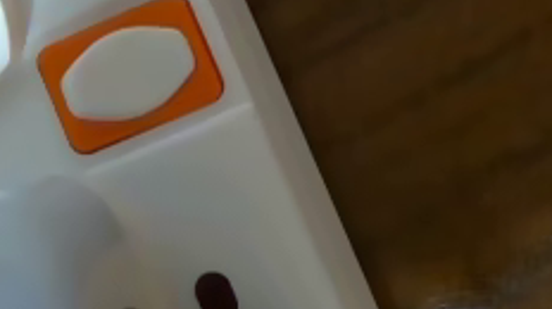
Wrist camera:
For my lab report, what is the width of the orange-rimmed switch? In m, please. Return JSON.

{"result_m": 0.021}

